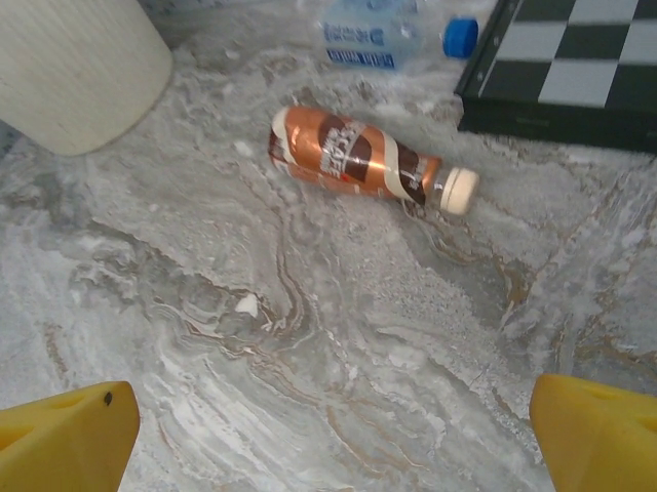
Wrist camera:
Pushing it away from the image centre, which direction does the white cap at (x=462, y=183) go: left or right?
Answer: right
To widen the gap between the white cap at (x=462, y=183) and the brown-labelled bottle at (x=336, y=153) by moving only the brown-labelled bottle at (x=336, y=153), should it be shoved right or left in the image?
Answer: left
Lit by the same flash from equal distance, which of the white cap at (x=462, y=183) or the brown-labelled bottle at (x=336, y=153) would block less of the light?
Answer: the white cap
